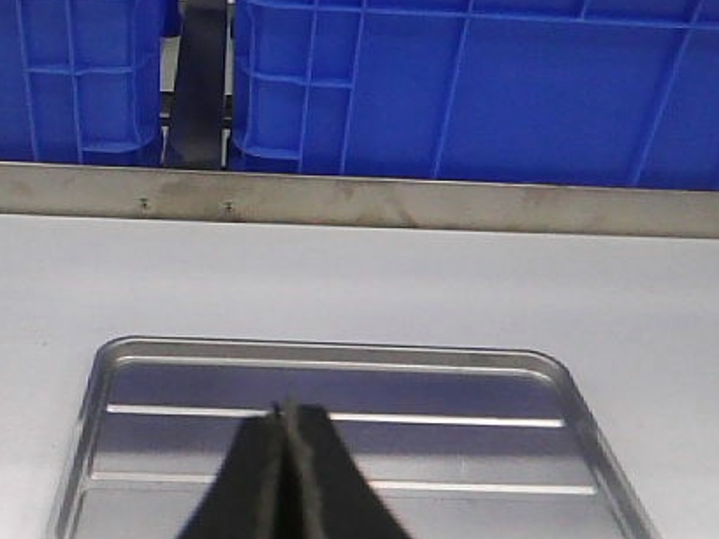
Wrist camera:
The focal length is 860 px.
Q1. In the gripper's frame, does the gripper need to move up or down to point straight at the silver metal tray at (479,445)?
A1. Down.

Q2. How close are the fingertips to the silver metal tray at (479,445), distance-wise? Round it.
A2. Around 30 cm.

